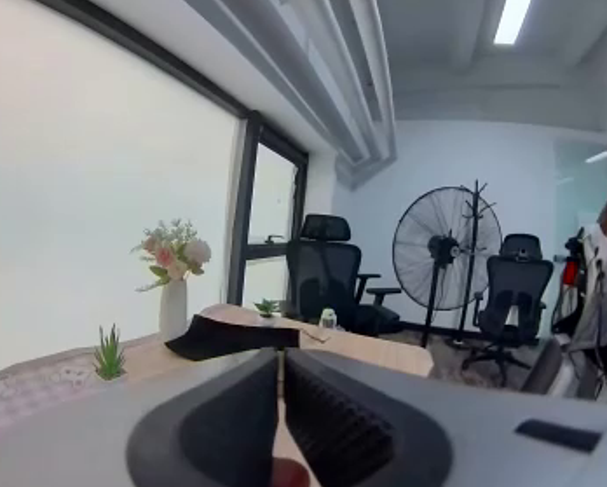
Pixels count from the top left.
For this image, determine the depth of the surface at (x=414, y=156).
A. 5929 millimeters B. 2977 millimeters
B. 2977 millimeters
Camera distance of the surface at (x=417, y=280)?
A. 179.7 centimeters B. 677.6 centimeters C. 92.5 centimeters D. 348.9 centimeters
A. 179.7 centimeters
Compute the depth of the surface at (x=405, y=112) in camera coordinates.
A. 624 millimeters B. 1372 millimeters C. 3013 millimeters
C. 3013 millimeters
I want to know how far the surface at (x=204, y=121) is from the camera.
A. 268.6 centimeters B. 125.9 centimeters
B. 125.9 centimeters
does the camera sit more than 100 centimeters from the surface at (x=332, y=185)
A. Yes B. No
A. Yes
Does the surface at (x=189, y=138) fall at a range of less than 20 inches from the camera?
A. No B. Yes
A. No
